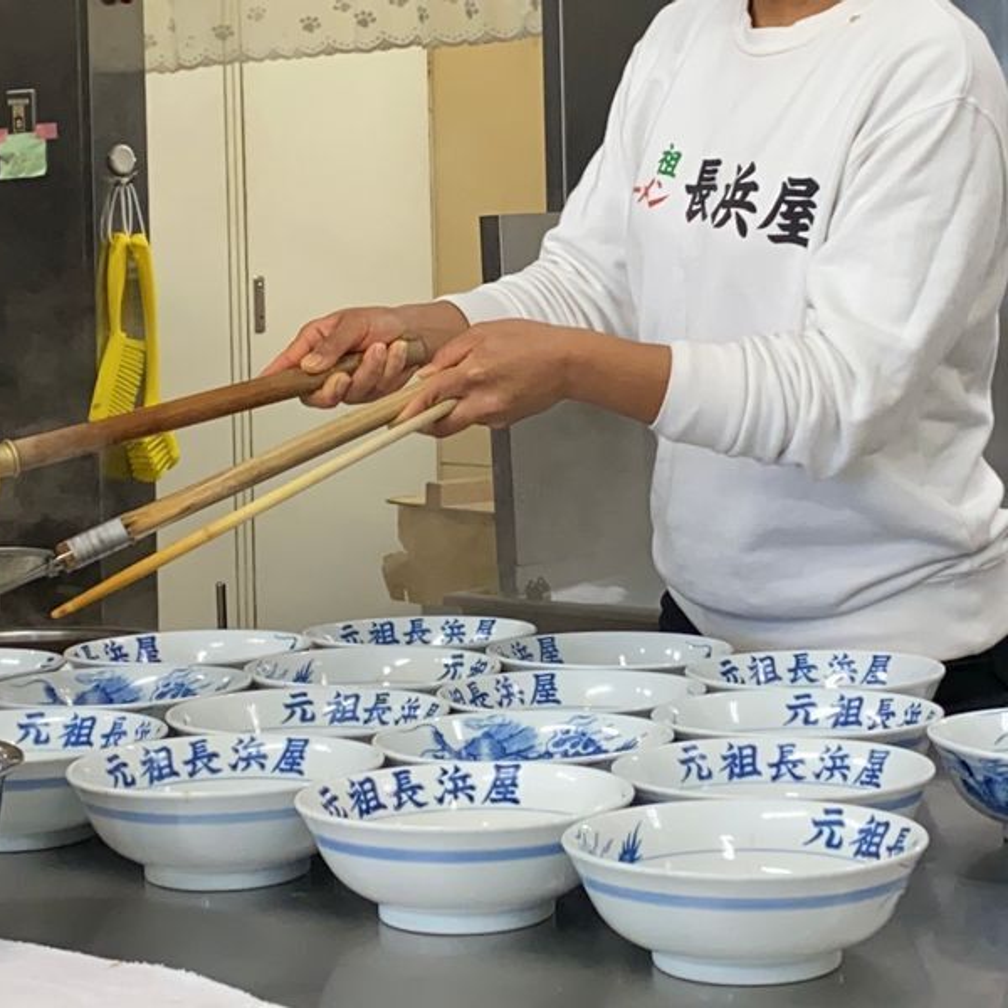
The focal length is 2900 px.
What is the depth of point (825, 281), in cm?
205.1
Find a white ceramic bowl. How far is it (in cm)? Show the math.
Pixel: (746, 884)
Endpoints: (585, 884), (908, 881)
Apparent size = √((908 − 585)² + (884 − 881)²) = 323 px
Actual size ≈ 16.8 cm
Distance = focal length × actual size / apparent size = 2900 × 16.8 / 323 = 150.8 cm
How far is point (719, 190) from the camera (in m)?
2.199
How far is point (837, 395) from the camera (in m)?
2.022
